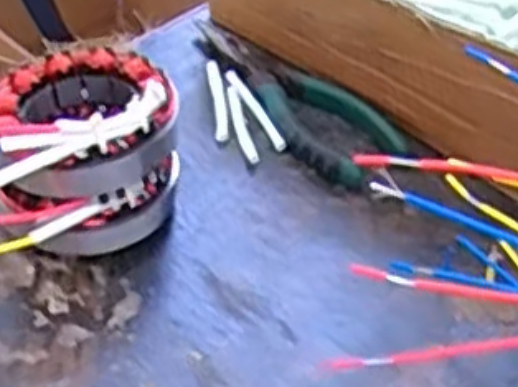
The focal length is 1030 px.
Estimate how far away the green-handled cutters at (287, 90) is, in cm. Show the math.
Edge pixels: (206, 21), (396, 155)
Physical span ≈ 13.3 cm
Span in the image = √((396 - 206)² + (155 - 21)²) = 232 px
Depth = focal length · physical span / span in the image = 1030 · 13.3 / 232 = 59.0 cm
